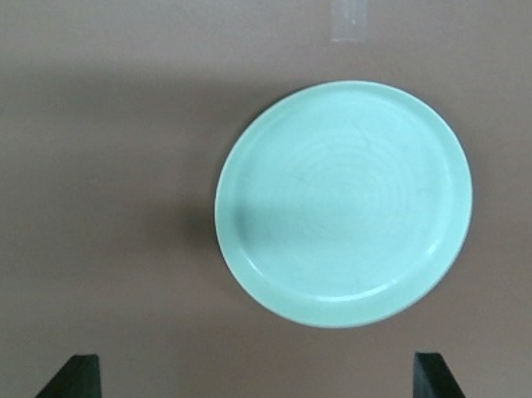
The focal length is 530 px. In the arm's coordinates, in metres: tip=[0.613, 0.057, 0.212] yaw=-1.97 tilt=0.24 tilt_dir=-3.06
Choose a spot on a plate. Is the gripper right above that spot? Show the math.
Plate: pixel (345, 189)
Where the gripper would land: (239, 165)
Offset right in the image ≈ 0.075 m
Offset up in the image ≈ -0.024 m
Image right, in the arm's axes = (cos(yaw), sin(yaw)) = (cos(-1.97), sin(-1.97)) = (-0.389, -0.921)
Image up, in the arm's axes = (-sin(yaw), cos(yaw)) = (0.921, -0.389)
Move = offset right · image right + offset up · image up = 0.075 · (-0.389, -0.921) + (-0.024) · (0.921, -0.389) = (-0.051, -0.060) m
New position = tip + move = (0.613, 0.057) + (-0.051, -0.060) = (0.562, -0.003) m
Distance to move = √((-0.051)² + (-0.060)²) = 0.079 m
Lined up (within 0.02 m)? 0.079 ≥ 0.02, so no
